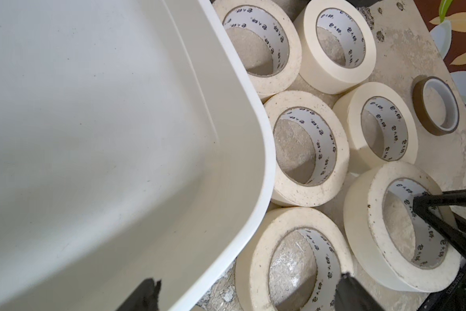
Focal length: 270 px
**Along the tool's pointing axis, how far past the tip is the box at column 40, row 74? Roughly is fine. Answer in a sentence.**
Along the gripper's pointing direction, the box at column 40, row 74 lies ahead of the fingertips by 16 cm.

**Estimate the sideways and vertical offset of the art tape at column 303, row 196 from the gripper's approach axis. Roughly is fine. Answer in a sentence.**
The sideways and vertical offset from the gripper's axis to the art tape at column 303, row 196 is 5 cm right and 8 cm down.

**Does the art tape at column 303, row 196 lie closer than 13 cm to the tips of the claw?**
No.

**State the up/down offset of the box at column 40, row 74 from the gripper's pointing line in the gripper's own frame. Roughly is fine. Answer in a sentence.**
Looking through the wrist camera, the vertical separation between the gripper's forward line and the box at column 40, row 74 is 3 cm up.

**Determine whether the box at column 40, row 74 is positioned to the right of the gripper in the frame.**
No.

